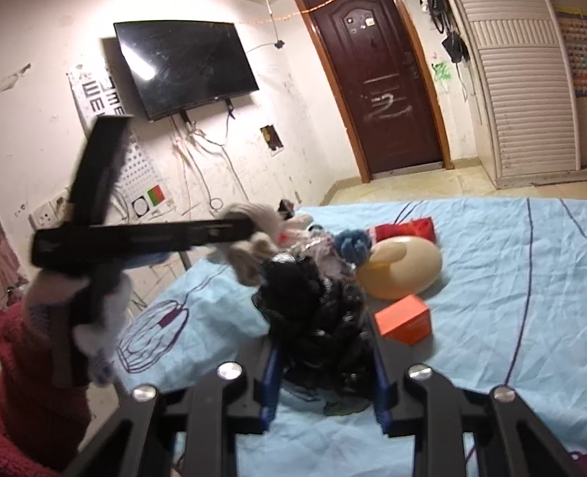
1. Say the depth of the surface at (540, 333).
0.131 meters
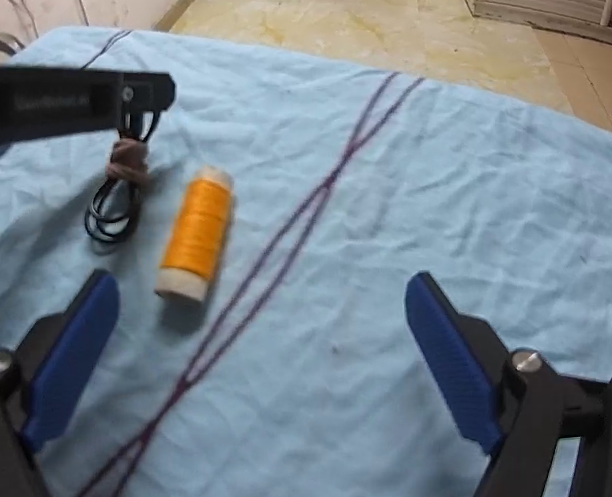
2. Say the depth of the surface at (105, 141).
0.197 meters
